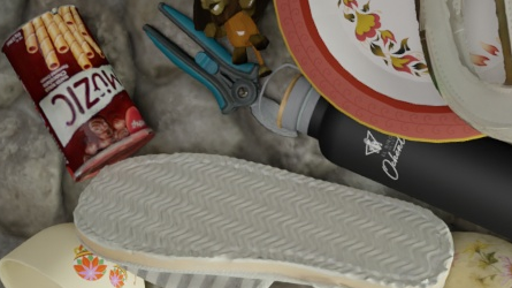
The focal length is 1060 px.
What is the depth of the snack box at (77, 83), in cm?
82.2
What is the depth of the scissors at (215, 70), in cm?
81.5
